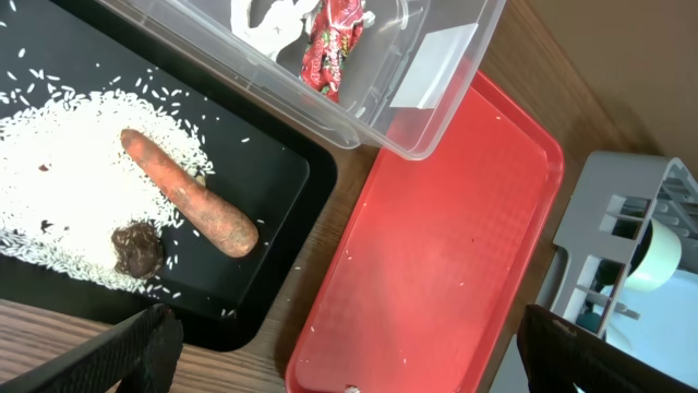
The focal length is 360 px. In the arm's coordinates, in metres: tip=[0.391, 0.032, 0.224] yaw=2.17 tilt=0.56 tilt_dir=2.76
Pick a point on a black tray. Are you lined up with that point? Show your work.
Black tray: pixel (278, 180)
Where the gripper would land: (224, 202)
Gap right in the image ≈ 0.051 m
Gap up in the image ≈ 0.013 m
Image right, in the arm's axes = (cos(yaw), sin(yaw)) = (cos(2.17), sin(2.17)) = (-0.564, 0.826)
Image up, in the arm's axes = (-sin(yaw), cos(yaw)) = (-0.826, -0.564)
Move = gap right × image right + gap up × image up = 0.051 × (-0.564, 0.826) + 0.013 × (-0.826, -0.564) = (-0.040, 0.035) m
Target = tip + move = (0.391, 0.032) + (-0.040, 0.035) = (0.351, 0.067) m
Length of the move = √((-0.040)² + 0.035²) = 0.053 m
Lined up (within 0.02 m)? 0.053 ≥ 0.02, so no
